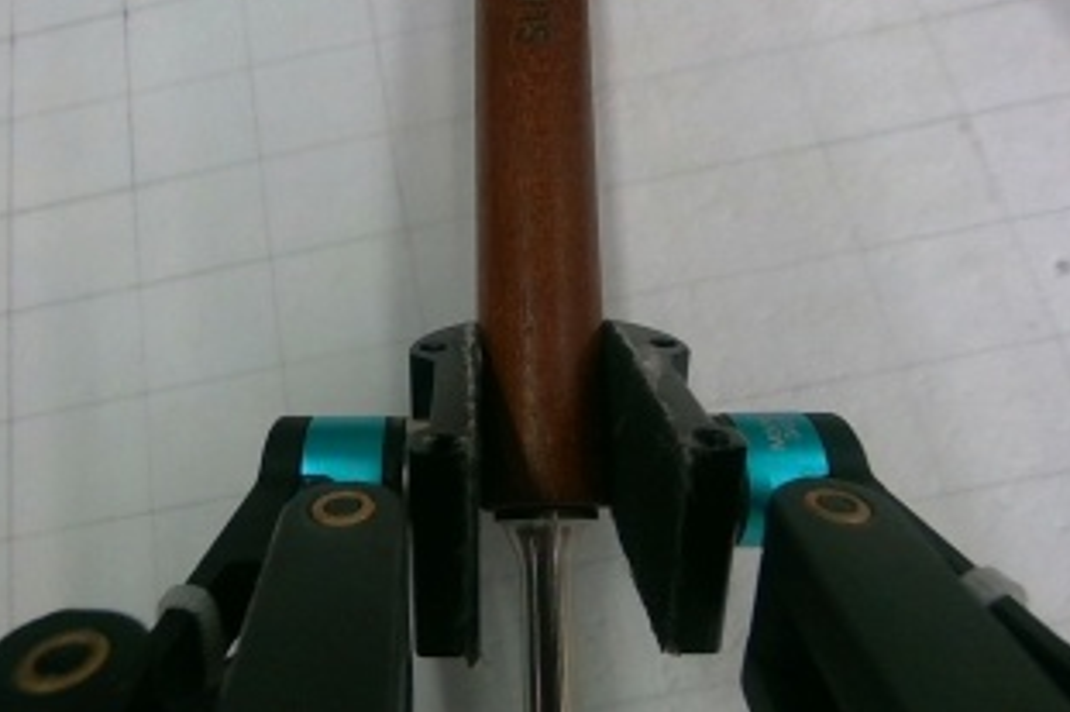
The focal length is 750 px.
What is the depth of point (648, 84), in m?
0.131
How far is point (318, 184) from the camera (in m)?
0.132
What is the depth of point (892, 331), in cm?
11.5
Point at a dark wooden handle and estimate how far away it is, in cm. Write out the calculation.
Pixel: (538, 142)
Edge pixels: (479, 230), (593, 230)
Apparent span = 593 - 479 = 114 px
True span ~ 1.5 cm
Distance from the camera = focal length * true span / apparent span = 750 * 1.5 / 114 = 9.9 cm
